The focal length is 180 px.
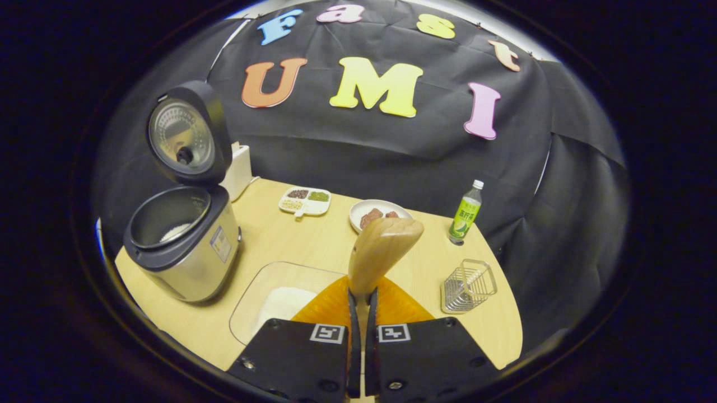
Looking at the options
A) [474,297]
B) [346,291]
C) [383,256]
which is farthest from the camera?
[474,297]

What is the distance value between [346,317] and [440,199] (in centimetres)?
78.8

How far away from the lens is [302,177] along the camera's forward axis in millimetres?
771

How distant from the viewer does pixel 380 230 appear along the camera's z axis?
8.6cm

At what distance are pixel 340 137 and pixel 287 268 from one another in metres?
0.59

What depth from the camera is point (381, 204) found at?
616mm

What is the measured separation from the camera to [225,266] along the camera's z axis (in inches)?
9.24

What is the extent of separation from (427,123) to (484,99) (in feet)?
1.15

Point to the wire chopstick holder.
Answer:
(467,286)

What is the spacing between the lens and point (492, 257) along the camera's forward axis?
0.44 metres

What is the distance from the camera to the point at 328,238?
0.45 meters

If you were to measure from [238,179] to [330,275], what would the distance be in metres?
0.47

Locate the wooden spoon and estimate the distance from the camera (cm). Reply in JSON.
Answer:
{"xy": [383, 248], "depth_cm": 8.6}

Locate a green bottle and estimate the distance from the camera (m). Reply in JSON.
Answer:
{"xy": [466, 212], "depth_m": 0.464}

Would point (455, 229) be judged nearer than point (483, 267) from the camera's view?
No

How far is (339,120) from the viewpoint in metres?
0.65

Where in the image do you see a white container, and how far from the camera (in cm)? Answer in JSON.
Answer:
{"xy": [237, 168], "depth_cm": 48.1}

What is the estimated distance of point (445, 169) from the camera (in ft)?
2.30

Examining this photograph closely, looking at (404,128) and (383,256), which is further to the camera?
(404,128)

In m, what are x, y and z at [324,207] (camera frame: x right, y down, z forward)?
(-0.110, 0.011, 0.557)

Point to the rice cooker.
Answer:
[179,246]

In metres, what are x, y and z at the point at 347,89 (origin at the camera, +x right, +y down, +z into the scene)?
(-0.049, -0.532, 0.583)
